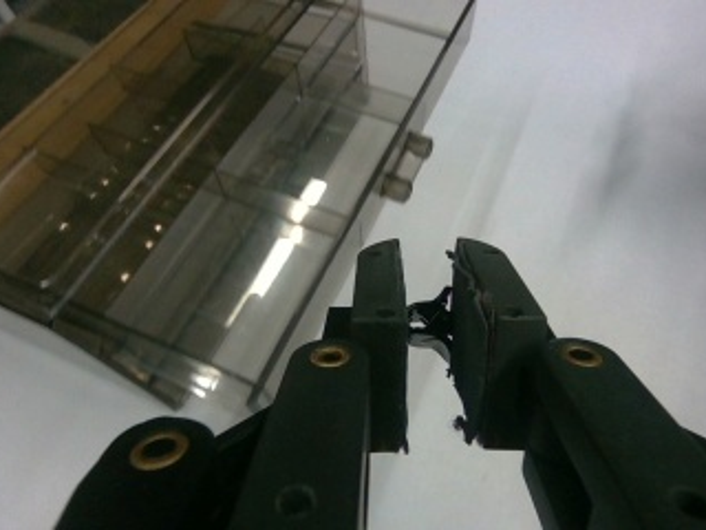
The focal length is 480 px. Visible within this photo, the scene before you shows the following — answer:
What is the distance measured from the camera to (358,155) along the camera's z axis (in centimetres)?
31.9

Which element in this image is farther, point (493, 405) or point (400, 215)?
point (400, 215)

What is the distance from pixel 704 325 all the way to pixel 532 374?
0.232 metres

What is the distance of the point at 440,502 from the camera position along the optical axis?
0.212 m

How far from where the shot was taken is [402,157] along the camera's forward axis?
20.1 cm

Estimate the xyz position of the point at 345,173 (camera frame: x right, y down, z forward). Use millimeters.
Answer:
(-4, -59, 311)

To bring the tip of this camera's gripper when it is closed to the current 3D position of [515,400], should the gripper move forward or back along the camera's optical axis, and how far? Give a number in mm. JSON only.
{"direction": "back", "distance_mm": 36}

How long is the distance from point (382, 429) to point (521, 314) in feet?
0.099

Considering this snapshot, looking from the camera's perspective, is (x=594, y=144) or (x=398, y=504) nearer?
(x=398, y=504)

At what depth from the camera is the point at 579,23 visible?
0.373 meters

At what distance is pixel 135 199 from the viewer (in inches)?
7.14

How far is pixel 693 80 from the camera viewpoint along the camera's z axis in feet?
1.092

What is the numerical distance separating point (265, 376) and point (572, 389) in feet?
0.318

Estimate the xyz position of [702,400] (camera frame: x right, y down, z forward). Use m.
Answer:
(0.171, 0.067, 0.223)

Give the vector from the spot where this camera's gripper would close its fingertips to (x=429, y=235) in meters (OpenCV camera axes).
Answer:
(0.029, -0.025, 0.171)

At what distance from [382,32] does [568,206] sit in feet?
0.501

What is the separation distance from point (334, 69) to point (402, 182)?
0.113m

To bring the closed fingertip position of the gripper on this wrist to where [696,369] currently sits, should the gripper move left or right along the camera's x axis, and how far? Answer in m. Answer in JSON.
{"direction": "right", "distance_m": 0.157}

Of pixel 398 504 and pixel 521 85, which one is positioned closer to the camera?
pixel 398 504

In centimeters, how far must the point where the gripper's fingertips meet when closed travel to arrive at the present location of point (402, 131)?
10.3

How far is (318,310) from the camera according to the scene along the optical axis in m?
0.169

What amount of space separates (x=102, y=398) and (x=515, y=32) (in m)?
0.380

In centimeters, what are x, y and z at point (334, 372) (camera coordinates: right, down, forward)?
(-0.3, 1.5, 6.9)

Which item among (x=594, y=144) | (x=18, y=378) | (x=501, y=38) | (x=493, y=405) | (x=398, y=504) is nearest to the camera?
(x=493, y=405)

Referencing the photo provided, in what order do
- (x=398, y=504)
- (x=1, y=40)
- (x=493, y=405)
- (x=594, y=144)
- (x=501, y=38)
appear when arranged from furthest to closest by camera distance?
(x=501, y=38), (x=594, y=144), (x=1, y=40), (x=398, y=504), (x=493, y=405)

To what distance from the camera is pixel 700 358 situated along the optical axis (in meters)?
0.233

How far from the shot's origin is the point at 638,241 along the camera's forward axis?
0.270 meters
